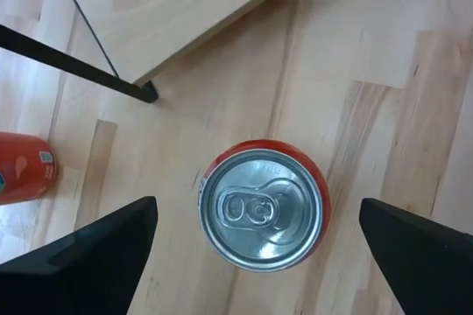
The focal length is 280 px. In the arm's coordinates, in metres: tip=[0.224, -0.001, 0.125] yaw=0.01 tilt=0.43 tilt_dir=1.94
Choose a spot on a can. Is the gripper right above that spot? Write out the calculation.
Can: pixel (264, 207)
Spot straight below the gripper: (262, 205)
Gap right in the image ≈ 0.000 m
Gap up in the image ≈ -0.001 m
Image right, in the arm's axes = (cos(yaw), sin(yaw)) = (cos(0.01), sin(0.01)) = (1.000, 0.010)
Image up, in the arm's axes = (-sin(yaw), cos(yaw)) = (-0.010, 1.000)
Move = gap right × image right + gap up × image up = 0.000 × (1.000, 0.010) + (-0.001) × (-0.010, 1.000) = (0.000, -0.001) m
New position = tip + move = (0.224, -0.001) + (0.000, -0.001) = (0.224, -0.002) m
Distance to move = √(0.000² + (-0.001)²) = 0.001 m
Lined up (within 0.02 m)? 0.001 < 0.02, so yes
